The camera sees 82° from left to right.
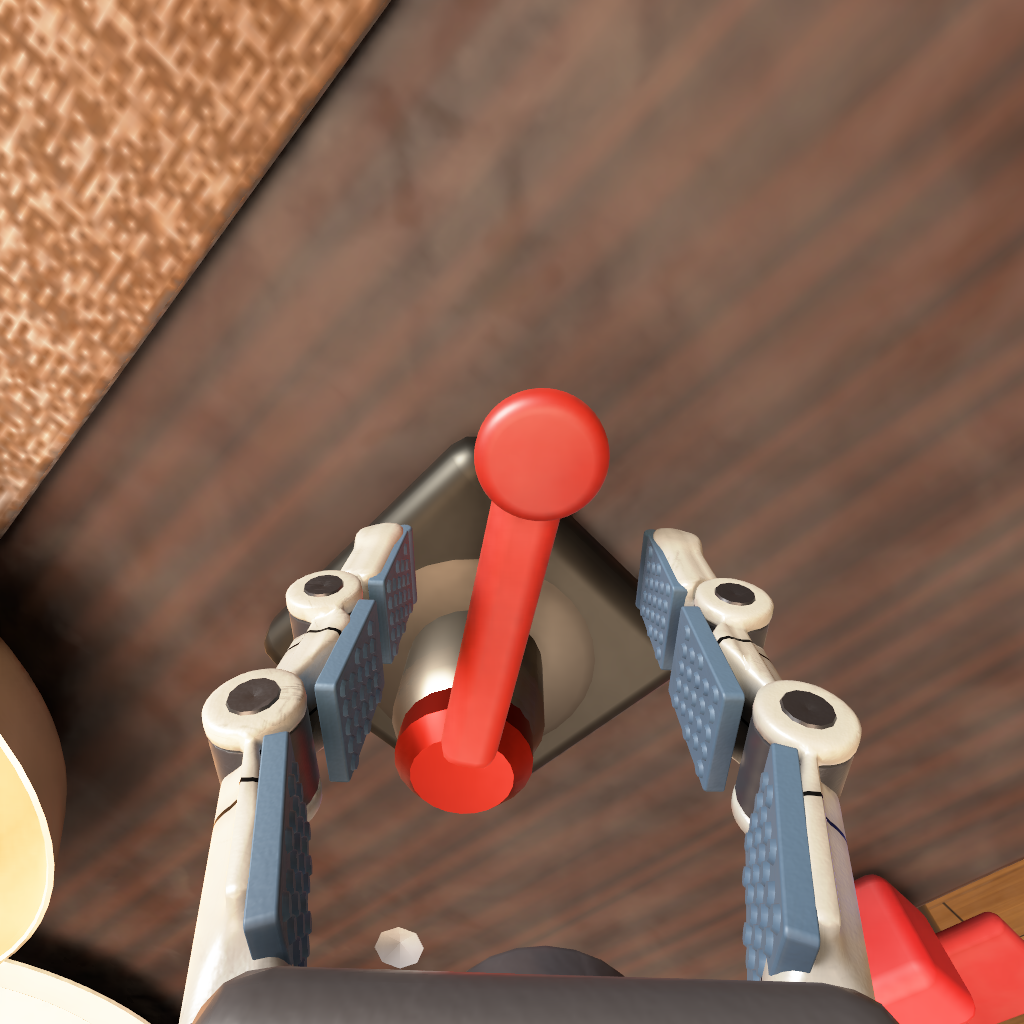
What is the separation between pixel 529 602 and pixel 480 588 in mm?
13

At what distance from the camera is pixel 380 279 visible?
188 millimetres

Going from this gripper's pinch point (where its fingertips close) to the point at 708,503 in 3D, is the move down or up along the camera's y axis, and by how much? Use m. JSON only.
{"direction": "up", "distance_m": 0.023}

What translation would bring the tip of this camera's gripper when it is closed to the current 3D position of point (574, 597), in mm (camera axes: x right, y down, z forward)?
(19, 11, 78)

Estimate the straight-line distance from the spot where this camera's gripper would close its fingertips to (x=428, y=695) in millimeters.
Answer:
68

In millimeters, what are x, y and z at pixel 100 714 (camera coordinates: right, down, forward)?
(-187, 92, 269)

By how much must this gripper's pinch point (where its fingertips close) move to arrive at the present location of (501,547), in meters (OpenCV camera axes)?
(-0.006, -0.012, 0.003)

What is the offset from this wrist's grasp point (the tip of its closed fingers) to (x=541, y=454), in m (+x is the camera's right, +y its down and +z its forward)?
(0.003, -0.033, -0.012)

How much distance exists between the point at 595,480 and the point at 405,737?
105mm

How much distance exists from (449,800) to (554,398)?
0.133 meters

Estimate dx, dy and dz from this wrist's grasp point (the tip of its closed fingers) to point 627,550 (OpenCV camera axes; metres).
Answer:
(0.041, -0.006, 0.089)

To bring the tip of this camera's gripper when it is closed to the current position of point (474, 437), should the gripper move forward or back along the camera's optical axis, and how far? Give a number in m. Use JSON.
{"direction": "forward", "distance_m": 0.069}

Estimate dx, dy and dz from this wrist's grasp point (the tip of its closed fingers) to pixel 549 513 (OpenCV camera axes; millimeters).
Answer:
(5, -20, -6)

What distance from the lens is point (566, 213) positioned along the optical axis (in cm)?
17.9

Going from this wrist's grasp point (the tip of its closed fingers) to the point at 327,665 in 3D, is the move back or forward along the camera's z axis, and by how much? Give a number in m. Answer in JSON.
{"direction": "back", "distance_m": 0.039}

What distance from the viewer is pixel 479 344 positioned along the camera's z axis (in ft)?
0.643

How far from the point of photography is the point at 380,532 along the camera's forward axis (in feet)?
0.464

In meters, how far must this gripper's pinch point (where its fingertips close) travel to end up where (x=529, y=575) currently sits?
0.007

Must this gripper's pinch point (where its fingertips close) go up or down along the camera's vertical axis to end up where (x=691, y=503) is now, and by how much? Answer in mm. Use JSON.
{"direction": "up", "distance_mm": 23}

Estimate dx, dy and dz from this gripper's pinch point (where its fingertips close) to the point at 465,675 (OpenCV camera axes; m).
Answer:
(-0.016, 0.024, 0.020)
